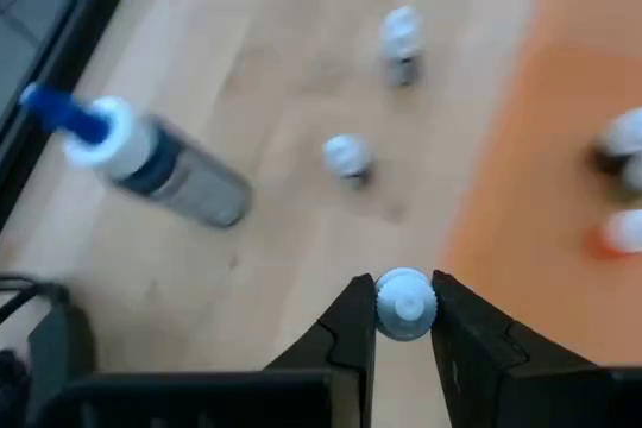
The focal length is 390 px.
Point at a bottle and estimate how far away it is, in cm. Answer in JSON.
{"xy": [119, 143], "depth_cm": 14.2}
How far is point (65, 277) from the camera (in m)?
0.237
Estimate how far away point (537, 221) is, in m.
0.200
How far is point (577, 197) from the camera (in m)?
0.200
